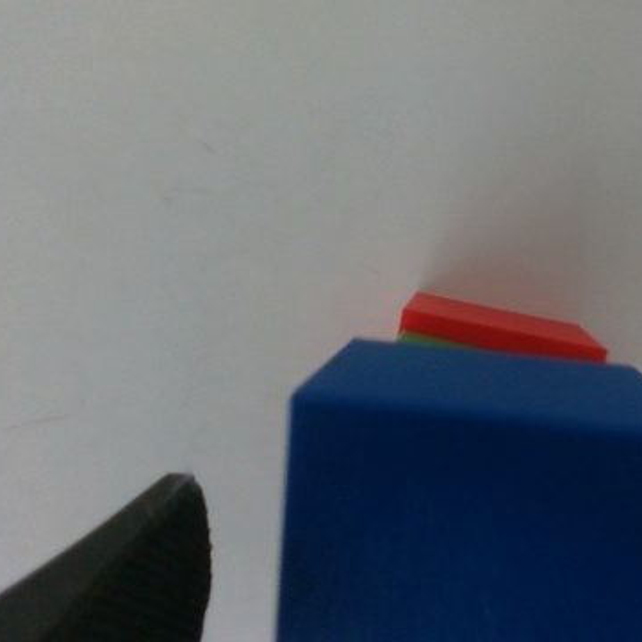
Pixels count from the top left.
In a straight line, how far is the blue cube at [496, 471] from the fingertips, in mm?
13

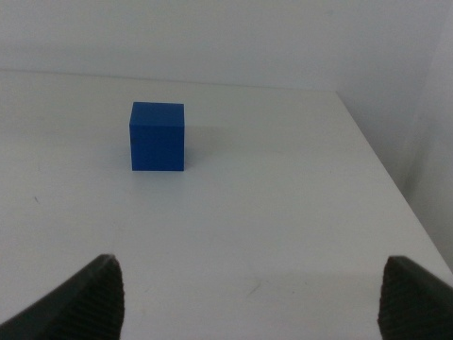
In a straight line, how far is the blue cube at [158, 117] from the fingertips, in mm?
323

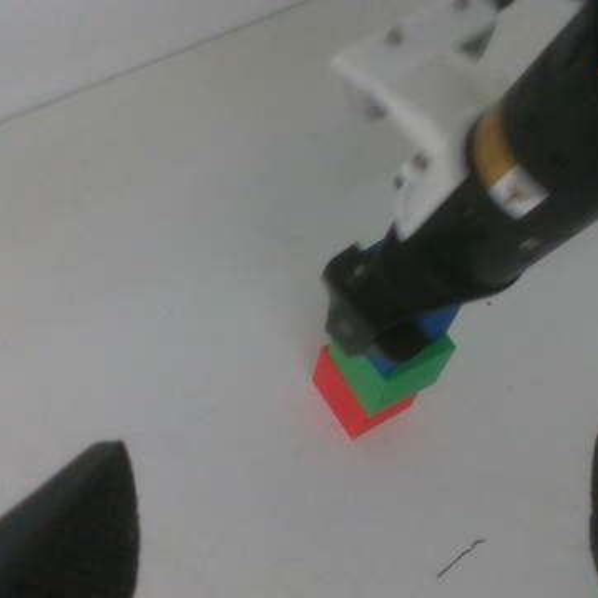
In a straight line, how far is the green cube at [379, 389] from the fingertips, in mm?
316

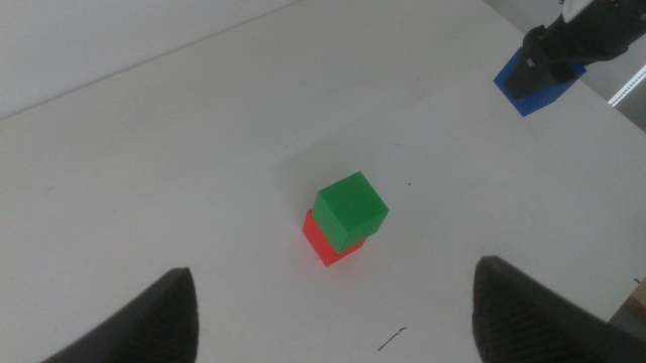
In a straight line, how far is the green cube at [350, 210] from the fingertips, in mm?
309

